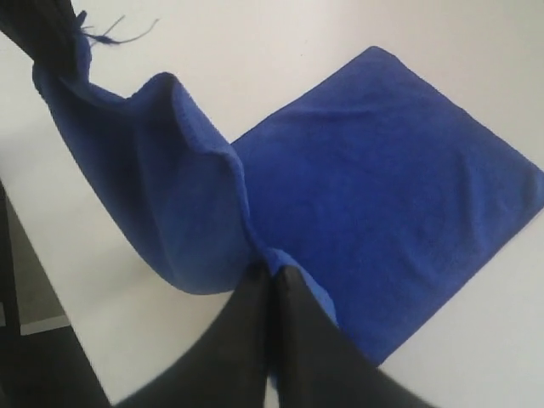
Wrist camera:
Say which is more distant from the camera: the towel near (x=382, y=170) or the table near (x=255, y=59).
The table.
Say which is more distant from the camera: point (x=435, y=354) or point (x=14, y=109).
Point (x=14, y=109).
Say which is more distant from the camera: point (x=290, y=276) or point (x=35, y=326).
Point (x=35, y=326).
